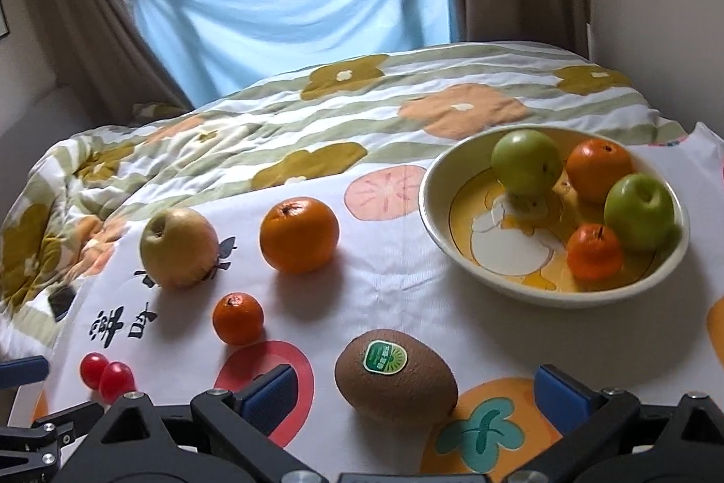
In this photo, which edge of the brown kiwi seen at x=395, y=388 faces toward the small red fruit seen at x=116, y=380: right or left?
Answer:
left
Which direction would be a mistaken instruction for sliding from the small red fruit seen at x=116, y=380 over to the brown kiwi seen at x=395, y=388 in this image, right or left?
Answer:
left
